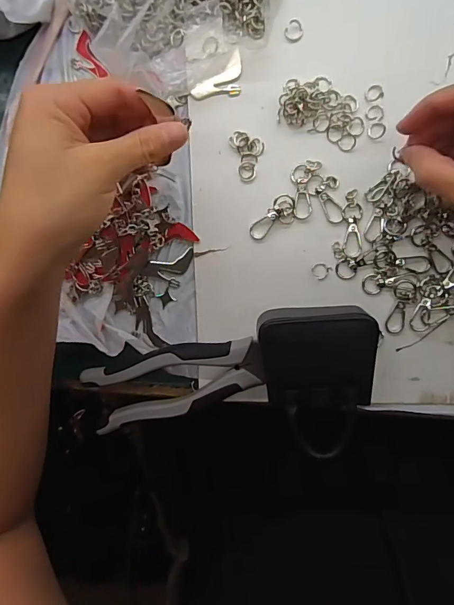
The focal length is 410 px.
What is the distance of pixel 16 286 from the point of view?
208mm

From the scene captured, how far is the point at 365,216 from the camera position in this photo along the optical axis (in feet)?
0.97

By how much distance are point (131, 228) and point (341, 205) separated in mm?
159

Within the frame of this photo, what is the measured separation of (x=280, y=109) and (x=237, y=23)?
67mm

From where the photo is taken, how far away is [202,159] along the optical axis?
311 mm

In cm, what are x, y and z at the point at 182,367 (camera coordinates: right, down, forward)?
(-3.6, 5.2, 32.7)

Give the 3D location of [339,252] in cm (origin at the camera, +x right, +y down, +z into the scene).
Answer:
(8.4, -3.7, 30.1)

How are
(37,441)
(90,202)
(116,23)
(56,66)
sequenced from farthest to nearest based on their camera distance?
1. (56,66)
2. (37,441)
3. (116,23)
4. (90,202)

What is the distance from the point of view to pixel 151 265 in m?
0.32

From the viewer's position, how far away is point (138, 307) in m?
0.33

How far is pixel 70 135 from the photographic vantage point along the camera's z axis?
0.21 metres

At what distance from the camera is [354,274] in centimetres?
30.1

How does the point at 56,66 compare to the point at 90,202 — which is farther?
the point at 56,66

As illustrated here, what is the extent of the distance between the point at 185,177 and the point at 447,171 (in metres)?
0.18

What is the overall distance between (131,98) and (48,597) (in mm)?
299

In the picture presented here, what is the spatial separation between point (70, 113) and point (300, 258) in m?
0.18

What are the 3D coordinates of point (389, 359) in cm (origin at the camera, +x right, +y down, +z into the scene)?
(12.2, 4.3, 30.5)

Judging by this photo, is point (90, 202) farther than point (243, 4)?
No

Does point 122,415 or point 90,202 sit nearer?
point 90,202

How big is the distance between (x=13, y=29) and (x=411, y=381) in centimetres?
40.3

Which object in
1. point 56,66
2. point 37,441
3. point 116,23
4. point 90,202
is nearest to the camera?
point 90,202

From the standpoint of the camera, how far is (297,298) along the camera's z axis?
1.018ft

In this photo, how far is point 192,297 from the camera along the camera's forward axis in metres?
0.32
